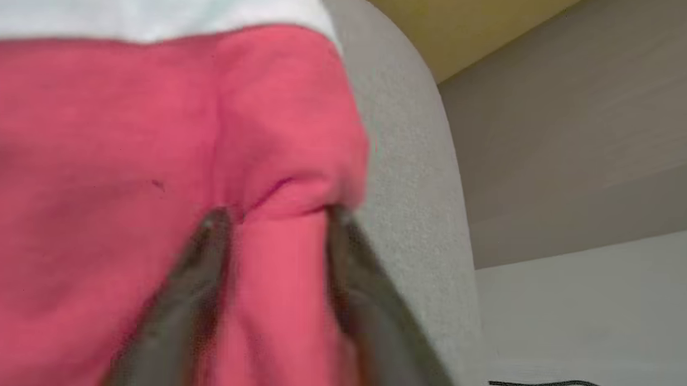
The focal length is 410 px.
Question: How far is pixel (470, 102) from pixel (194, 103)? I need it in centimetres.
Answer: 41.3 cm

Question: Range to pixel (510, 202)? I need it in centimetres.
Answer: 48.6 cm

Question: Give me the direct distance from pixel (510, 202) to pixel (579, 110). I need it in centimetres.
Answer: 11.2 cm

